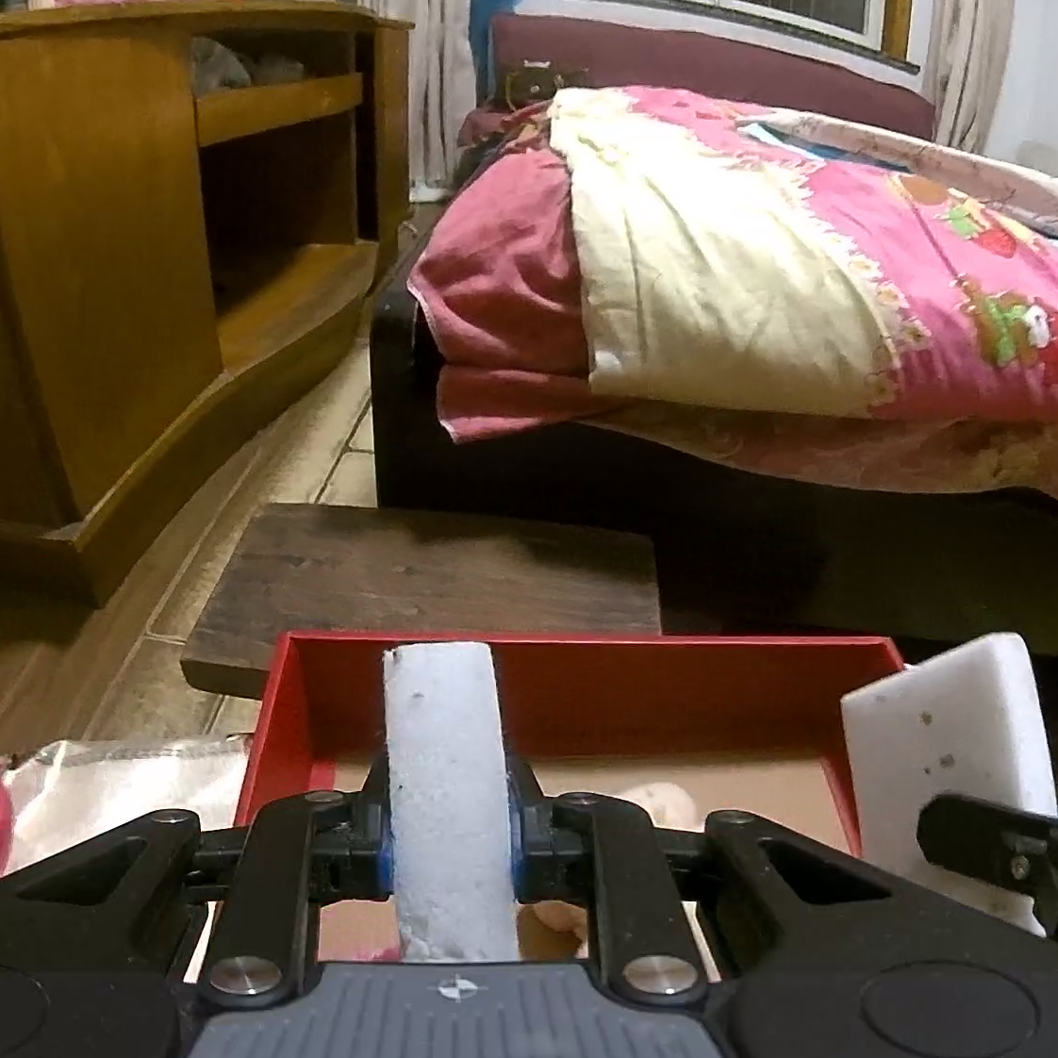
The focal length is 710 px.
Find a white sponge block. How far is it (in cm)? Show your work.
Location: (445, 734)
Endpoints: (390, 806), (510, 800)
Size in the image = √((510 - 390)² + (806 - 800)²) = 120 px
True size ≈ 1.8 cm
Distance from the camera = focal length · true size / size in the image = 710 · 1.8 / 120 = 10.7 cm
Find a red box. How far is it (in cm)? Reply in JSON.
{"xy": [591, 663], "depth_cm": 29.8}
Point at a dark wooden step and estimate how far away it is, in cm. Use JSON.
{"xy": [440, 573], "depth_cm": 42.8}
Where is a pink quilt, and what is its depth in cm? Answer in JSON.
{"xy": [836, 281], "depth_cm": 33.4}
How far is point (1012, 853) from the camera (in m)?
0.106
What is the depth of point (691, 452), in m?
0.410
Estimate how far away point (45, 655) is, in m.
0.684
